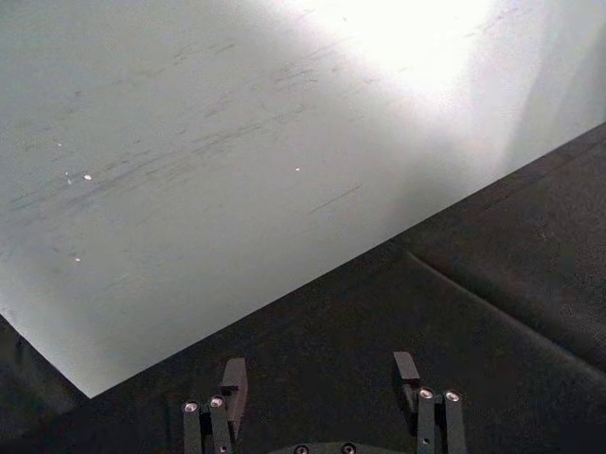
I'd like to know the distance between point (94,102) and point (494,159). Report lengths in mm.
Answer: approximately 815 millimeters
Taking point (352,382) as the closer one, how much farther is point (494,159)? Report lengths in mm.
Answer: approximately 566 millimeters
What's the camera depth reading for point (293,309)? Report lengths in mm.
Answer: approximately 395 millimeters
